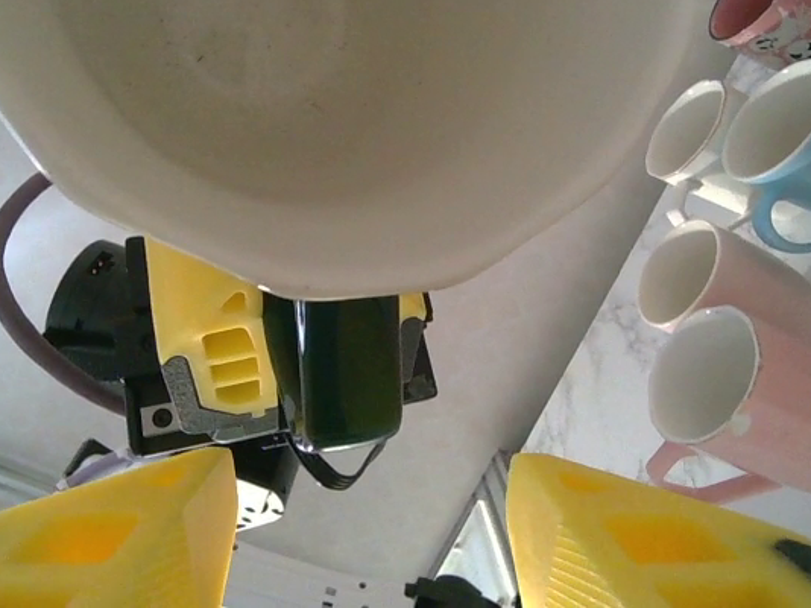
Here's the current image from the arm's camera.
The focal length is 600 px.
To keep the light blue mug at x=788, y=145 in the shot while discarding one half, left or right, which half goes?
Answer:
left
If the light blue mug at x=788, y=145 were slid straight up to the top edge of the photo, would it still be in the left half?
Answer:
no
